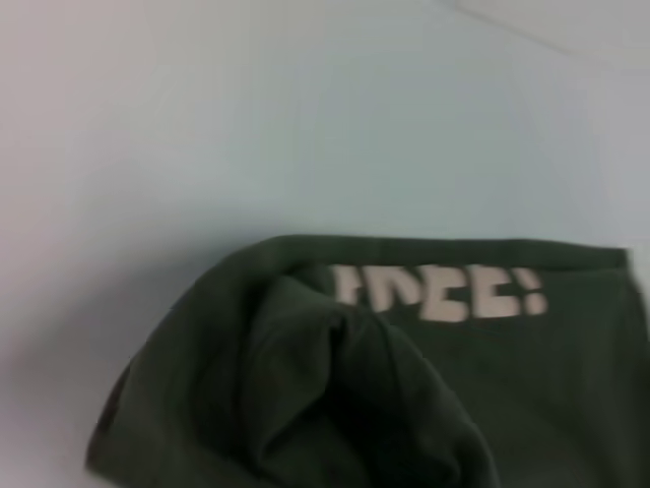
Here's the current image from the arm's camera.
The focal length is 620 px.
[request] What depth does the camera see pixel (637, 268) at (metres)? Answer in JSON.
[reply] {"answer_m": 0.505}
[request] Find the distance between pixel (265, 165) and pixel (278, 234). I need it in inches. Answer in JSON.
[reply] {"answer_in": 1.5}
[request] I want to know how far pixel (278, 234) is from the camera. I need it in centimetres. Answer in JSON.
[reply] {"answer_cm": 30.9}
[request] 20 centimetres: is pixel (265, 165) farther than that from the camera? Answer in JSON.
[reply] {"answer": true}
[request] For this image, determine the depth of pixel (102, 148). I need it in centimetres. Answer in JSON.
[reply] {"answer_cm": 26.8}
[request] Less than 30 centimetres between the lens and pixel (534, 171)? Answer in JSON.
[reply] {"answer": false}
